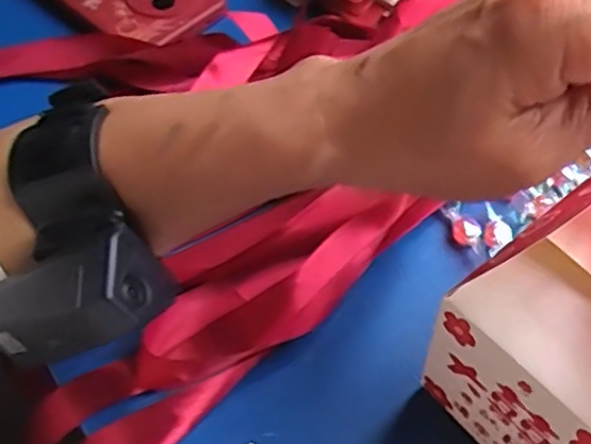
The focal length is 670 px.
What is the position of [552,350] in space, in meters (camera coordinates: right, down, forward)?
(0.084, 0.042, 0.213)

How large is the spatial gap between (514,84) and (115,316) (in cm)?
13.7

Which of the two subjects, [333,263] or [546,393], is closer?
[546,393]

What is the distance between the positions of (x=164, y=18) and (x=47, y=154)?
208 millimetres

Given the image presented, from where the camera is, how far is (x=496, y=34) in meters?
0.17

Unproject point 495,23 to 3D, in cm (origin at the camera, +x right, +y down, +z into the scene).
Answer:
(5.2, -5.1, 17.1)

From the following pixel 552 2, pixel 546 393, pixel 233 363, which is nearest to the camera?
pixel 552 2

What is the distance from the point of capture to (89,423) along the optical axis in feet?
0.94

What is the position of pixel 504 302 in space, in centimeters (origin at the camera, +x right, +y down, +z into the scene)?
(7.0, 2.7, 22.1)

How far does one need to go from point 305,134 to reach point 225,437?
145mm

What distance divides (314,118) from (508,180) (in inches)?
2.38

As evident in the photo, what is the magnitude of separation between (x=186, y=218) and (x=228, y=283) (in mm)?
81

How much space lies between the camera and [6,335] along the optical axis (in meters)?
0.24

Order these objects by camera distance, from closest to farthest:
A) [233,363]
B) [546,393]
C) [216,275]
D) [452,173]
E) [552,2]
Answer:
[552,2]
[452,173]
[546,393]
[233,363]
[216,275]

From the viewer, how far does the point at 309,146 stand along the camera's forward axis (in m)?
0.20

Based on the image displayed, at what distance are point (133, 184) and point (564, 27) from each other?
14.8cm

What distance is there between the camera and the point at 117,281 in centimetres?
21.5

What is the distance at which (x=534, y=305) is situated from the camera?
0.22 metres

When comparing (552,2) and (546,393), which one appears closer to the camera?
(552,2)

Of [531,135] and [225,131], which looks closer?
[531,135]

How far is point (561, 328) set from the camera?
0.22 meters

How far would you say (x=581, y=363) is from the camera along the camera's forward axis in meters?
0.21

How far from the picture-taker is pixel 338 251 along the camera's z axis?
0.33 meters
